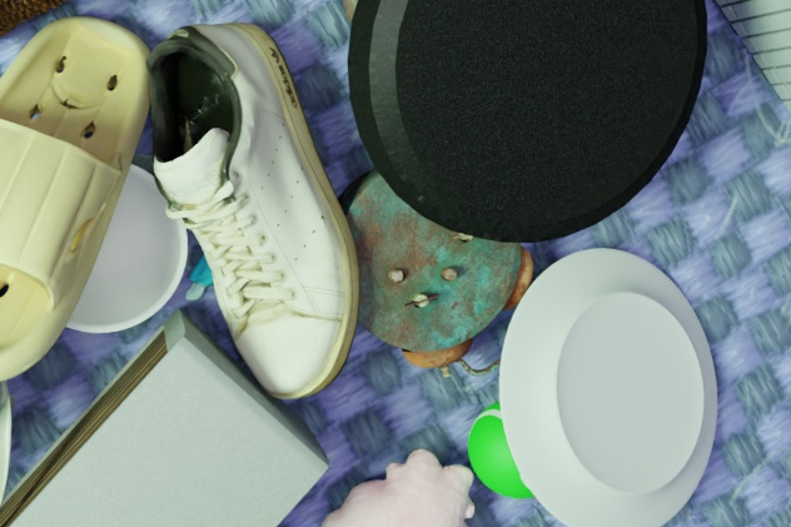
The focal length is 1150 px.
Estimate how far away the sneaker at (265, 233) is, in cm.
69.1
